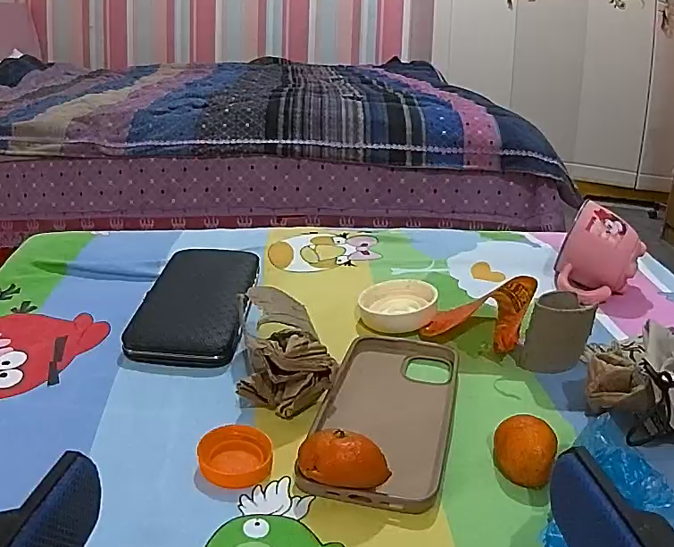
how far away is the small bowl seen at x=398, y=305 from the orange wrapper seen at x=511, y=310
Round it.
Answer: As the crow flies, the orange wrapper seen at x=511, y=310 to the small bowl seen at x=398, y=305 is 9 centimetres.
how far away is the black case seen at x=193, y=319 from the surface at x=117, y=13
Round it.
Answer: As the crow flies, the surface at x=117, y=13 to the black case seen at x=193, y=319 is 305 centimetres.
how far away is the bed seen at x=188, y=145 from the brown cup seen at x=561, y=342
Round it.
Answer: As the crow flies, the brown cup seen at x=561, y=342 to the bed seen at x=188, y=145 is 99 centimetres.
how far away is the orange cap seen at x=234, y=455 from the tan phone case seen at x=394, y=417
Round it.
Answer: As the crow flies, the tan phone case seen at x=394, y=417 to the orange cap seen at x=234, y=455 is 10 centimetres.
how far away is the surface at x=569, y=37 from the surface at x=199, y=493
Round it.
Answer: As the crow flies, the surface at x=199, y=493 to the surface at x=569, y=37 is 273 centimetres.
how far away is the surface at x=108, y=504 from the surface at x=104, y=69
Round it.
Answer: As the crow flies, the surface at x=104, y=69 to the surface at x=108, y=504 is 311 centimetres.
